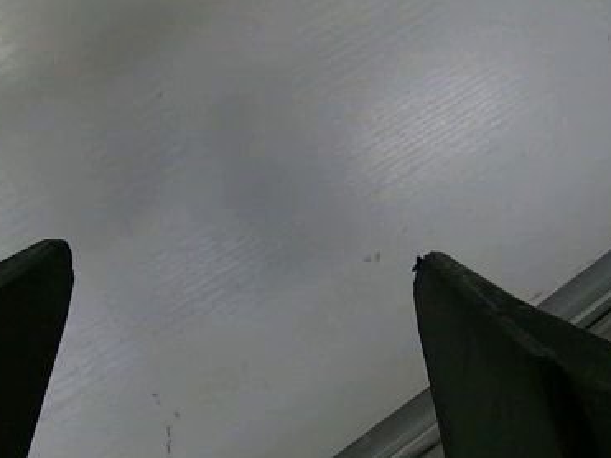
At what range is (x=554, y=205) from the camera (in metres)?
0.345

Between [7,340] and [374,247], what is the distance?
21.5 cm

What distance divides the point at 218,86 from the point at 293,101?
34mm

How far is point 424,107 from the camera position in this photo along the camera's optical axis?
30.0 centimetres

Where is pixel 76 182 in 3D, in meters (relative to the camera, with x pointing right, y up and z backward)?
(-0.091, 0.019, -0.250)

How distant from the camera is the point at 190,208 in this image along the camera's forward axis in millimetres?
271

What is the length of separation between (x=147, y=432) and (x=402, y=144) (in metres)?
0.175

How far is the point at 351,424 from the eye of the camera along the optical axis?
0.336 meters

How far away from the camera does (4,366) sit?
113 mm

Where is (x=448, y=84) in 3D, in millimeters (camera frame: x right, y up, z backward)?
(66, 67, -301)

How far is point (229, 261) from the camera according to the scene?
0.285 meters

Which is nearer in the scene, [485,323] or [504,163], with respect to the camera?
[485,323]

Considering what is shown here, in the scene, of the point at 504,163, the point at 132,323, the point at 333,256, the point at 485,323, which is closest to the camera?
the point at 485,323

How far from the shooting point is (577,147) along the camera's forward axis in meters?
0.341

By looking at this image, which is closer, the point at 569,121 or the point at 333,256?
the point at 333,256

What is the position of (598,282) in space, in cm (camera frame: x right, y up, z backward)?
(16.3, -2.9, -37.3)

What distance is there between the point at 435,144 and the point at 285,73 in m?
0.083

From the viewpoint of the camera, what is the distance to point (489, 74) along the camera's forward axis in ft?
1.011

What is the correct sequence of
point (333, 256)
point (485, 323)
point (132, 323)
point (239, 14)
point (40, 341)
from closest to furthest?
point (485, 323) → point (40, 341) → point (239, 14) → point (132, 323) → point (333, 256)

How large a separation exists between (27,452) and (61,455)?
172 millimetres

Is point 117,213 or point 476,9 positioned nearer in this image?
point 117,213

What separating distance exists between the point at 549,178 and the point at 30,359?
284 mm

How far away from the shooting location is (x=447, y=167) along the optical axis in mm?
314
